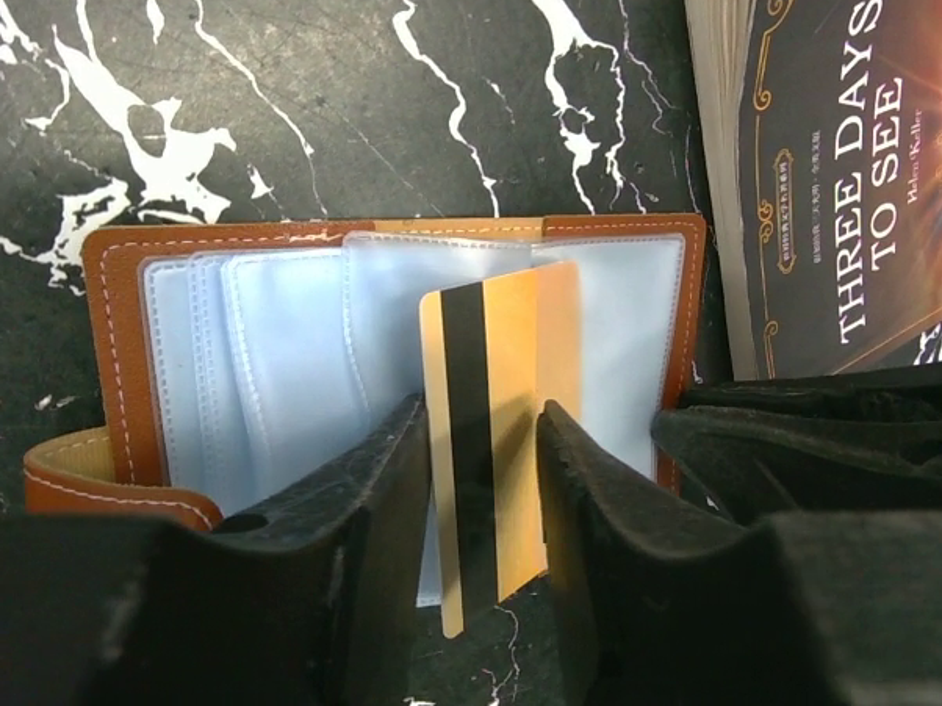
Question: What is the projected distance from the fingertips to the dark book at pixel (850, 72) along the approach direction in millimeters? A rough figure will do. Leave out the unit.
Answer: 99

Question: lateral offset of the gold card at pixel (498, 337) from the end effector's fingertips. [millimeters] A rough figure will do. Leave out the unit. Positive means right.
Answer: 4

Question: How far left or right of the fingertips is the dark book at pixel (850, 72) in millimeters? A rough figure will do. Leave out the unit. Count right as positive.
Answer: 111

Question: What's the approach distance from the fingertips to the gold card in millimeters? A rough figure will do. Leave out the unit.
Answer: 12

